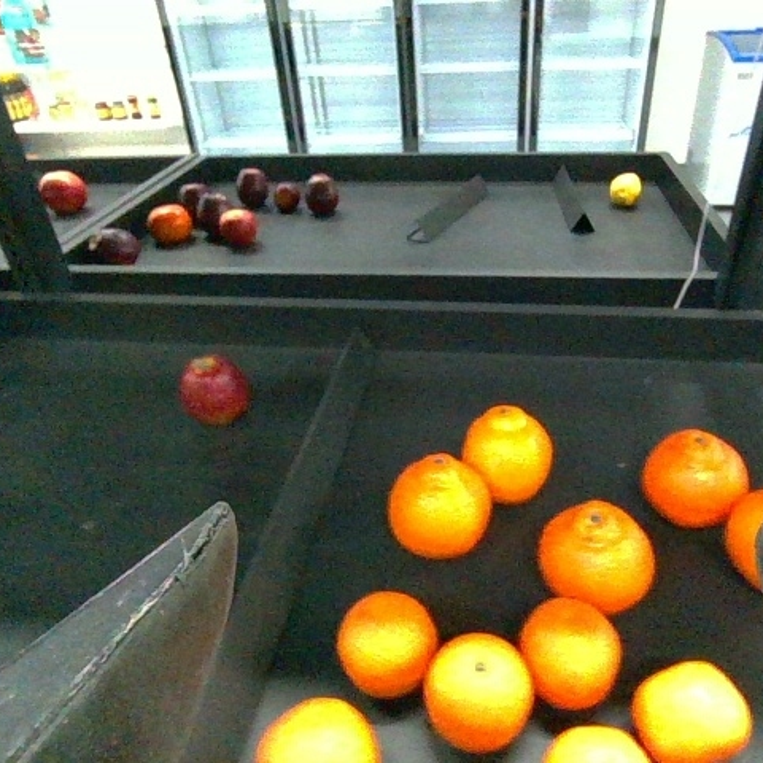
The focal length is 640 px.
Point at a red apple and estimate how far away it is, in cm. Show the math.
Position in the image: (212, 388)
Edges: (215, 355), (215, 425)
Apparent size = 425 - 355 = 70 px
True size: about 8.7 cm
Depth = focal length * true size / apparent size = 640 * 8.7 / 70 = 79.5 cm
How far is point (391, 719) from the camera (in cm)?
47.0
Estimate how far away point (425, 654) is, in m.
0.47
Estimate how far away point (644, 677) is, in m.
0.49
